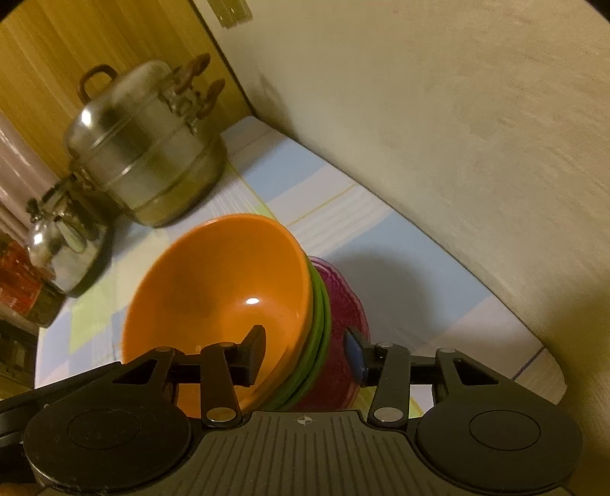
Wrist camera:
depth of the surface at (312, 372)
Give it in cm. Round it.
16 centimeters

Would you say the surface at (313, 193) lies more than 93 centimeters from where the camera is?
no

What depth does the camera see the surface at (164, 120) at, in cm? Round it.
38 centimeters

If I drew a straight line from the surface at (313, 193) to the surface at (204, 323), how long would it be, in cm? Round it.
25 centimeters

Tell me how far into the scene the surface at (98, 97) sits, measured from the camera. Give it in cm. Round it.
32 centimeters

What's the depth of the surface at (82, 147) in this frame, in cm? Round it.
35 centimeters

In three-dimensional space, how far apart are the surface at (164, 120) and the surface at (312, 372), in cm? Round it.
43 centimeters

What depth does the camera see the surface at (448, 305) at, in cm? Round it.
24 centimeters

